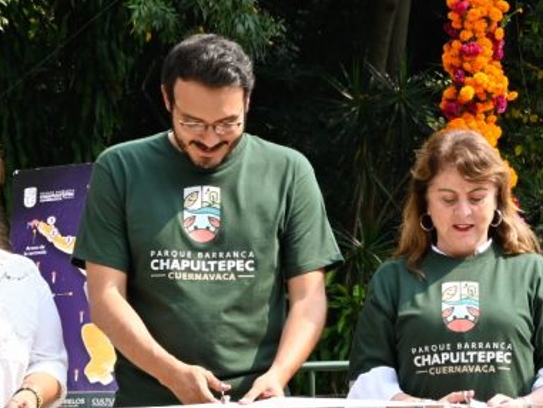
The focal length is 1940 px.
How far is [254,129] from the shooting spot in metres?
16.2

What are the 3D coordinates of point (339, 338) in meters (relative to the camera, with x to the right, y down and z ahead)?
(0.51, 1.00, 14.42)

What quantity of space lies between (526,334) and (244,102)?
816 millimetres

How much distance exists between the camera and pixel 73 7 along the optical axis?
15038mm

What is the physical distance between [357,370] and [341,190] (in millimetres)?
11022

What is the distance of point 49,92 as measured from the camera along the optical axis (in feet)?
50.0

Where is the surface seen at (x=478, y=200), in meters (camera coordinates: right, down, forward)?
(0.45, -0.01, 4.22)

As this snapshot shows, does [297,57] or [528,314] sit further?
[297,57]

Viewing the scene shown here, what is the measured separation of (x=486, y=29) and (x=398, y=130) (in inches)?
244

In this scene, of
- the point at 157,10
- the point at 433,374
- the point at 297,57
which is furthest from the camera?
the point at 297,57

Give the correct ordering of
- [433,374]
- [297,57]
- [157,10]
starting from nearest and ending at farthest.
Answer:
[433,374] → [157,10] → [297,57]

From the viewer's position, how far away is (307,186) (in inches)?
177

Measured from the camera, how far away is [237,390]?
4.30m

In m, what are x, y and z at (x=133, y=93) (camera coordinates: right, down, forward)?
(-1.12, -0.90, 15.94)

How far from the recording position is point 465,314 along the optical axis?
4189 millimetres

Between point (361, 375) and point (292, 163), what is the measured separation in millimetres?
559

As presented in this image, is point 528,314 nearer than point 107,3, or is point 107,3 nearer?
point 528,314

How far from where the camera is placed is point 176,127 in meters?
4.37

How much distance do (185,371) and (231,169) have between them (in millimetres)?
498

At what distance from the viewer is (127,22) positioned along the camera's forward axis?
48.1ft

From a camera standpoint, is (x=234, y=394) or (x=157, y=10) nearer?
(x=234, y=394)

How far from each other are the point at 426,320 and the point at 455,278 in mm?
111

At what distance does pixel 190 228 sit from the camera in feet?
14.2
